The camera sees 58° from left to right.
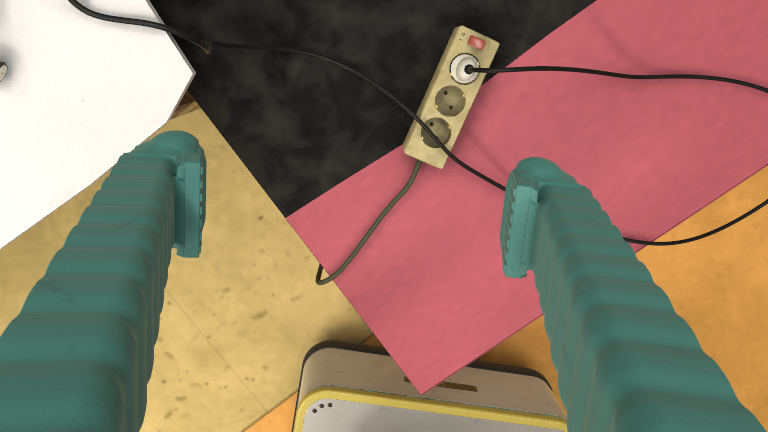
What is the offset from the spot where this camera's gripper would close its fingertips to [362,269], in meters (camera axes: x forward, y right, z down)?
(0.630, -0.017, 0.078)

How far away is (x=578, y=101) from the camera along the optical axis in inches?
35.29

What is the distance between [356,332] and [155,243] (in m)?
1.317

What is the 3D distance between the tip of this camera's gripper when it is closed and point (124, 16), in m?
0.399

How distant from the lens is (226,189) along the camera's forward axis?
1392 millimetres

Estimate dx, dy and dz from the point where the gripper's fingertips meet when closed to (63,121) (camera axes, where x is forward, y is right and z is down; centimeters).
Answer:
(31.3, -27.2, -7.7)

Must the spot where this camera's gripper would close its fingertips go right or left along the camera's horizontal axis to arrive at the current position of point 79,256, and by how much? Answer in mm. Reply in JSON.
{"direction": "left", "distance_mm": 56}

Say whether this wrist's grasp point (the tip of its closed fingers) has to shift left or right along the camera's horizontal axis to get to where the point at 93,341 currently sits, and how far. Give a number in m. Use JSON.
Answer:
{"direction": "left", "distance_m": 0.037}

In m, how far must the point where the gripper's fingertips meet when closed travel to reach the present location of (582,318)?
0.158

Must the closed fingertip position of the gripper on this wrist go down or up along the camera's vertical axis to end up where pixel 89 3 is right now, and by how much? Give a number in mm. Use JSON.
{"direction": "up", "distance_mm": 175}

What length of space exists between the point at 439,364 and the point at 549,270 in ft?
2.532

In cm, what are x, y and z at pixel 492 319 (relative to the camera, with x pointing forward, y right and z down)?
(95.8, 14.9, 14.2)

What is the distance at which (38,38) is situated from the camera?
0.599 metres

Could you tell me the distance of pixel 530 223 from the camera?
271 millimetres

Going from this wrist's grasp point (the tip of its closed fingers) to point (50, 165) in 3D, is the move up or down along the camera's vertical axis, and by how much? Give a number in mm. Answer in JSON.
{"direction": "up", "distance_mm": 38}

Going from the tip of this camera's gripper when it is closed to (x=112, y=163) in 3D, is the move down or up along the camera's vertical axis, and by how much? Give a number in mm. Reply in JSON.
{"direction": "up", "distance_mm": 40}

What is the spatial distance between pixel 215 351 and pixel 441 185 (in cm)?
77.5

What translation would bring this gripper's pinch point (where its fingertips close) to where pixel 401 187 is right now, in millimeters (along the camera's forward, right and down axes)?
(607, 35, -30)

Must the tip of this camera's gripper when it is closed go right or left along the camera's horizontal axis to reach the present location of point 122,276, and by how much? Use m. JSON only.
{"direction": "left", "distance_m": 0.044}

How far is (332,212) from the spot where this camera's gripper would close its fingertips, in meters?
0.613
